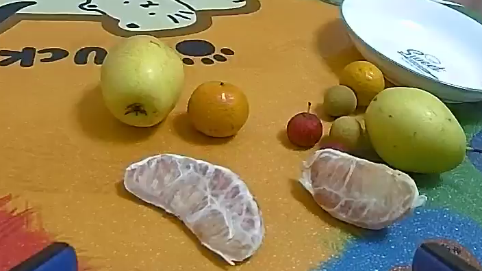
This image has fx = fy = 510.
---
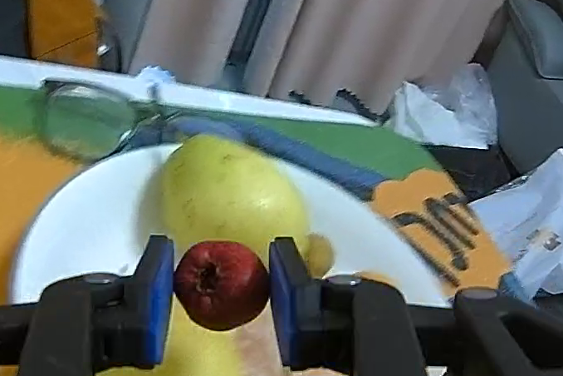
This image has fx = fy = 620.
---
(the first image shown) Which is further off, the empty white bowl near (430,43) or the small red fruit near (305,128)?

the empty white bowl

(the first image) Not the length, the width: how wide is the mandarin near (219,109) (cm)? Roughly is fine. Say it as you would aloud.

four centimetres

